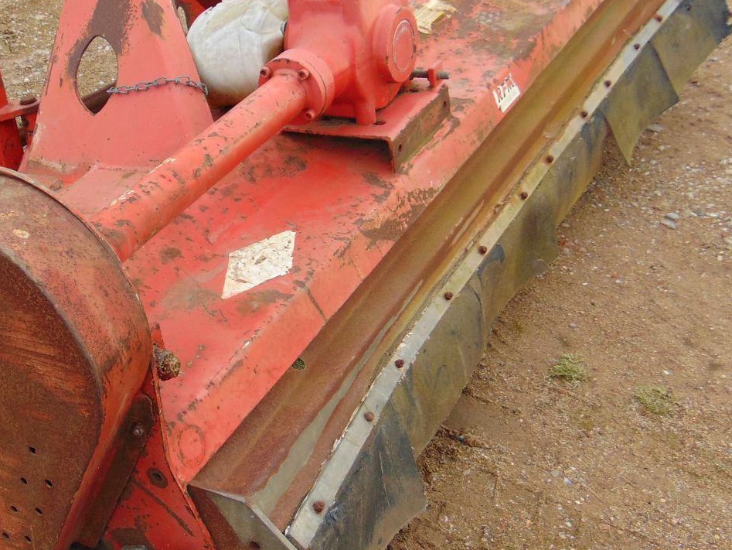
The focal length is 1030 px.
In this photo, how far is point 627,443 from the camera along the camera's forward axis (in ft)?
10.0

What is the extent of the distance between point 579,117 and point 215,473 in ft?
6.33

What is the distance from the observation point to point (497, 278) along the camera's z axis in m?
3.00

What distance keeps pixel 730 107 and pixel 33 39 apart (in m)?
3.19

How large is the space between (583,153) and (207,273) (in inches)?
60.8

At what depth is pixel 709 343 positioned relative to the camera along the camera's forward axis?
3397 millimetres

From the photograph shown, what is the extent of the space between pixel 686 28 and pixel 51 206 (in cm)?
294

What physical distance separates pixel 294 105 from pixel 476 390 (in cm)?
115

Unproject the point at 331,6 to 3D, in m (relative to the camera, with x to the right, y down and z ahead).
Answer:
(-0.09, -0.68, 2.62)

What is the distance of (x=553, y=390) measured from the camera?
322cm

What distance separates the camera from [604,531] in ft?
9.17

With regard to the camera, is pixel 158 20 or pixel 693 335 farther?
pixel 693 335

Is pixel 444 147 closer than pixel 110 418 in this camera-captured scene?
No

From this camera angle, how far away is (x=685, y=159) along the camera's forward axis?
4219 millimetres

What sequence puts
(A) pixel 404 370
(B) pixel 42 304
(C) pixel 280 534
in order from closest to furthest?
(B) pixel 42 304, (C) pixel 280 534, (A) pixel 404 370

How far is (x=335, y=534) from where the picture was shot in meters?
2.21

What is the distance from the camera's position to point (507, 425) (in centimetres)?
310

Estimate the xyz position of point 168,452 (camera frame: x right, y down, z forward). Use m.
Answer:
(-0.39, 0.35, 2.02)

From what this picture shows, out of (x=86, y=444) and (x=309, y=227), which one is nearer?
(x=86, y=444)

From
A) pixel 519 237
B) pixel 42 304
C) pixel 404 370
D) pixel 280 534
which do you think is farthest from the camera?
pixel 519 237

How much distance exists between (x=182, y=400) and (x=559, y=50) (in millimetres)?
2006

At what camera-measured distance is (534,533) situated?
2783 mm

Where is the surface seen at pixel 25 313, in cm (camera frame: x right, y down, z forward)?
(-59, 7, 173)
